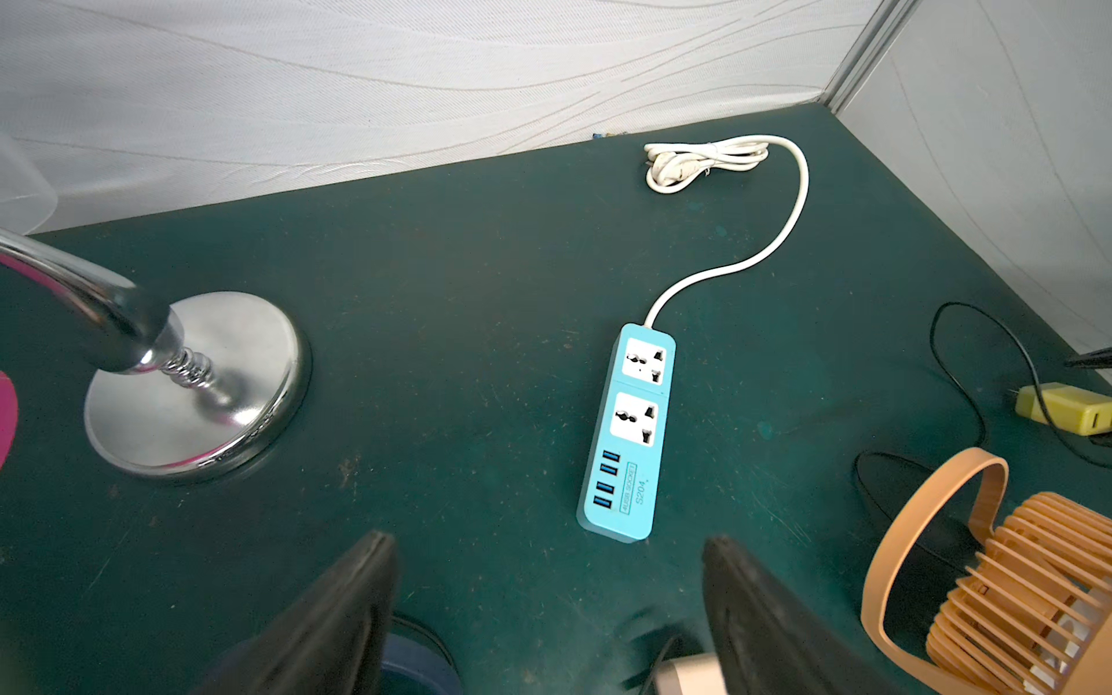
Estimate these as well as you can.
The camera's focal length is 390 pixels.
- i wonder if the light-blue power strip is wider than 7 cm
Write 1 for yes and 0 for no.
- 0
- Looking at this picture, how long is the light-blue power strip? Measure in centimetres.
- close to 16.0 cm
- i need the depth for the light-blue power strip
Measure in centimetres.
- It's about 28.5 cm away.
